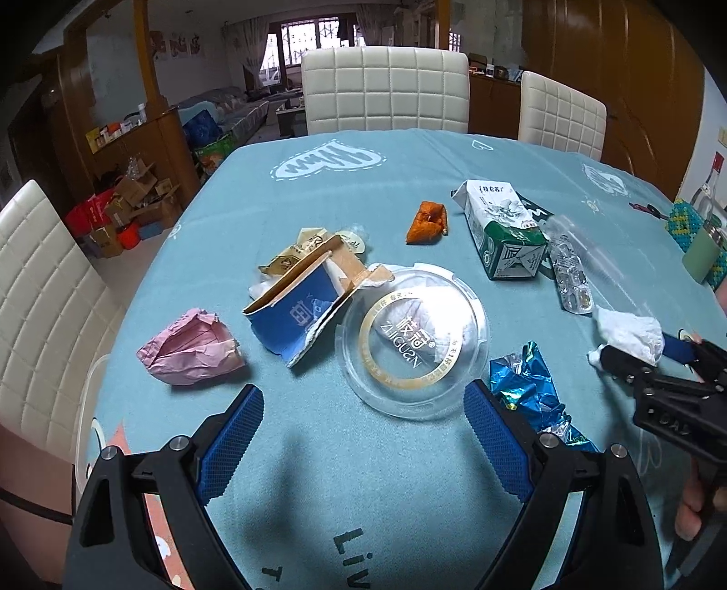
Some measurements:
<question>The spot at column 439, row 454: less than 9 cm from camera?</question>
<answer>no</answer>
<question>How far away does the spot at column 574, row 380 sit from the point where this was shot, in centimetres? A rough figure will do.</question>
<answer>15 cm</answer>
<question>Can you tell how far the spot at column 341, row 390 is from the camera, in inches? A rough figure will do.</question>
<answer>6 in</answer>
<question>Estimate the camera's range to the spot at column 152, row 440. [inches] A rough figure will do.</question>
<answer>5 in</answer>
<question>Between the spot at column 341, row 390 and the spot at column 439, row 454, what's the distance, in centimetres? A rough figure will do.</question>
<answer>7 cm</answer>
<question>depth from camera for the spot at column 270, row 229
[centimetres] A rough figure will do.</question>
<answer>26 cm</answer>
